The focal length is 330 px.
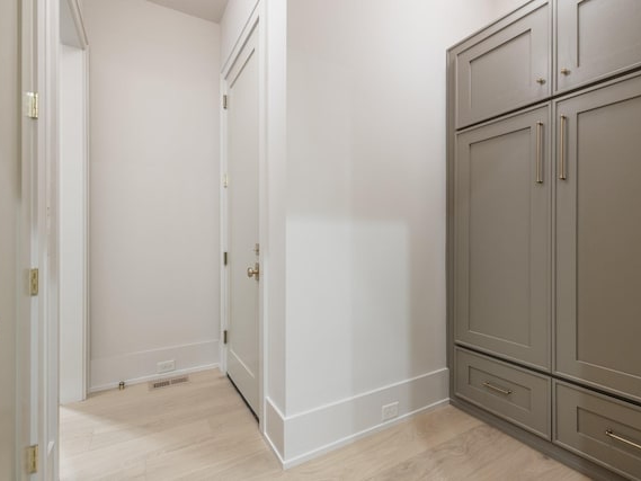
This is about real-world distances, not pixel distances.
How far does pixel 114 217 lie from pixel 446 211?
2281mm

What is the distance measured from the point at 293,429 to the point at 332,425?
0.74ft

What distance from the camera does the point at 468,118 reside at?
1.97 meters

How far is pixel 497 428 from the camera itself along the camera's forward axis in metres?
1.85

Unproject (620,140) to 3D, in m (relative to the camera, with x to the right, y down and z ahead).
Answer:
(1.24, -0.42, 1.41)

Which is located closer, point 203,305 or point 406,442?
point 406,442

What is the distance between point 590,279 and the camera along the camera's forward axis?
4.90 ft

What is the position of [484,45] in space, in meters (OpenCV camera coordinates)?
(0.91, -1.09, 1.86)

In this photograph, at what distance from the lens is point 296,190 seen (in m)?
1.55

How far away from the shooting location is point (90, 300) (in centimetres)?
220

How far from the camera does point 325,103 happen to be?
1.62m

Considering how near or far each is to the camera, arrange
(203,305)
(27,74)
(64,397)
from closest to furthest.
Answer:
(27,74), (64,397), (203,305)

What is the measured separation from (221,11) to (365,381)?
278 cm

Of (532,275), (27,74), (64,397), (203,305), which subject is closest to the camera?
(27,74)

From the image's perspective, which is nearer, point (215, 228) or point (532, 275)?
point (532, 275)

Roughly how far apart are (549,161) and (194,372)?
2.69m

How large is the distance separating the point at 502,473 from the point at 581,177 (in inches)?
54.5

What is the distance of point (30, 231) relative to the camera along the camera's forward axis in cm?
105

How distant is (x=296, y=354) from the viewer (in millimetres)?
1564

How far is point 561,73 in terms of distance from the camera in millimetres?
1574

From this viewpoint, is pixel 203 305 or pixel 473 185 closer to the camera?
pixel 473 185

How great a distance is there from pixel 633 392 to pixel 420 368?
93 cm

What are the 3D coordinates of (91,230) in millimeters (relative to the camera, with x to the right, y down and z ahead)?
(-1587, -70, 2202)
